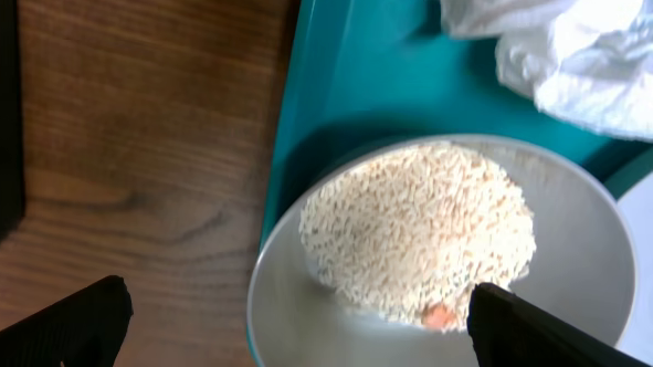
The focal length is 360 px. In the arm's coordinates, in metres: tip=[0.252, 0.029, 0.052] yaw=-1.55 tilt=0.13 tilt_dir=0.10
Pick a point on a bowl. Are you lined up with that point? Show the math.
Bowl: pixel (305, 334)
Where the gripper would land: (299, 220)
Gap right in the image ≈ 0.003 m
Gap up in the image ≈ -0.044 m
Image right, in the arm's axes = (cos(yaw), sin(yaw)) = (cos(-1.55), sin(-1.55)) = (0.021, -1.000)
Image up, in the arm's axes = (-sin(yaw), cos(yaw)) = (1.000, 0.021)
Move = gap right × image right + gap up × image up = 0.003 × (0.021, -1.000) + (-0.044) × (1.000, 0.021) = (-0.044, -0.004) m
Goal = tip + move = (0.252, 0.029) + (-0.044, -0.004) = (0.208, 0.025) m
Distance to move = √((-0.044)² + (-0.004)²) = 0.044 m
Lined up (within 0.02 m)? 0.044 ≥ 0.02, so no
